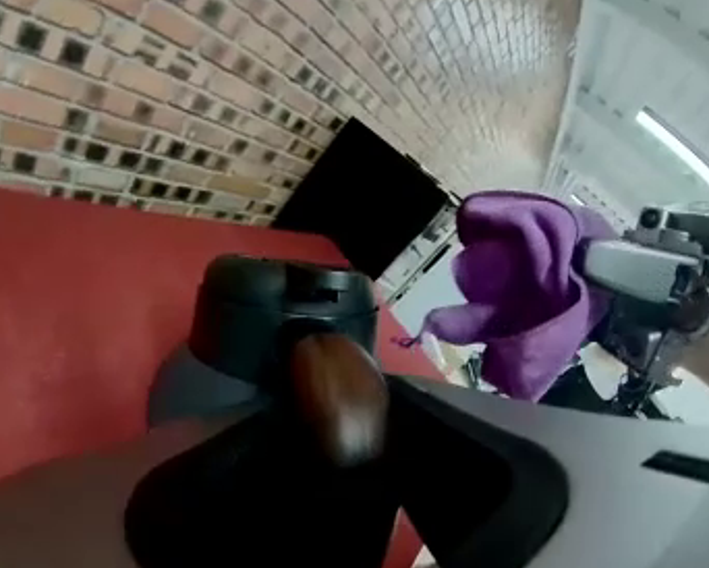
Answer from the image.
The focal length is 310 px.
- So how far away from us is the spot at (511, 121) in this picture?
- approx. 1833 millimetres
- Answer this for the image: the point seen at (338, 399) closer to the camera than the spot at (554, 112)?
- yes
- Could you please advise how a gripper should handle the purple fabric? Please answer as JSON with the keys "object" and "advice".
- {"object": "purple fabric", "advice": "Pinch a fold of the soft cloth firmly, lift it slowly, and keep loose ends from snagging on the equipment."}
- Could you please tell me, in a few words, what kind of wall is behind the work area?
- A patterned brick wall.
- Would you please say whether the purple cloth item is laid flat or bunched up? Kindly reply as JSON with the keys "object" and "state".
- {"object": "purple cloth item", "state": "bunched up"}
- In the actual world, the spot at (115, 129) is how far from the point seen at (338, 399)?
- approx. 690 millimetres
